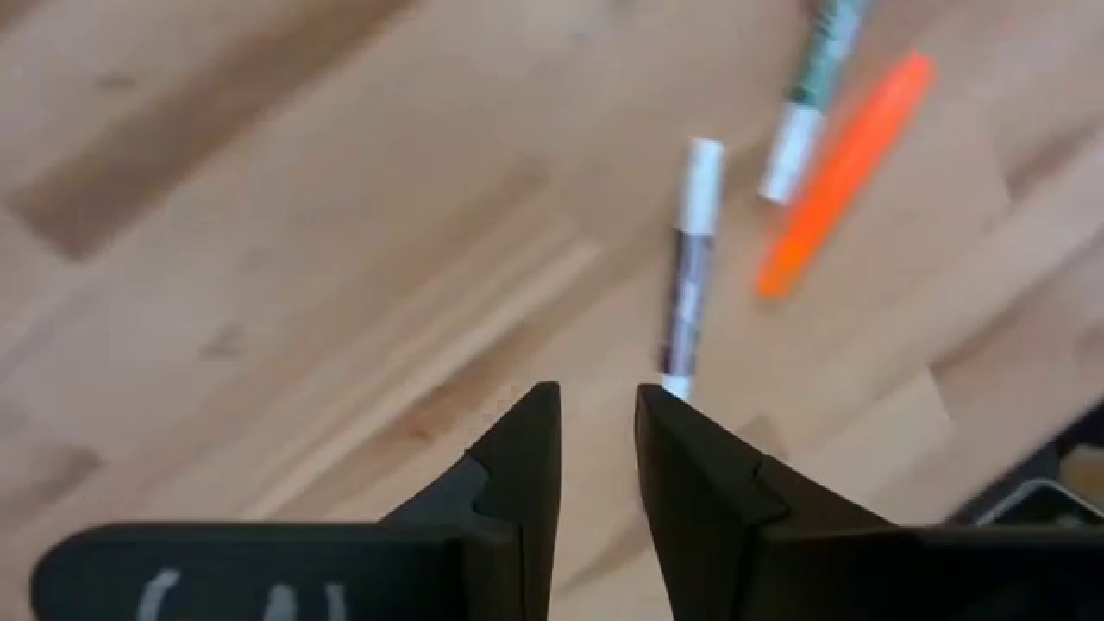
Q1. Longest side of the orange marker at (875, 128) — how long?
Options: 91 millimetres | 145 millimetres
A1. 91 millimetres

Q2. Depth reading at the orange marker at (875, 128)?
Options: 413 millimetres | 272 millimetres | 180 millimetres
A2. 180 millimetres

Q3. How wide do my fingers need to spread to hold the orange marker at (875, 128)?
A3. 15 millimetres.

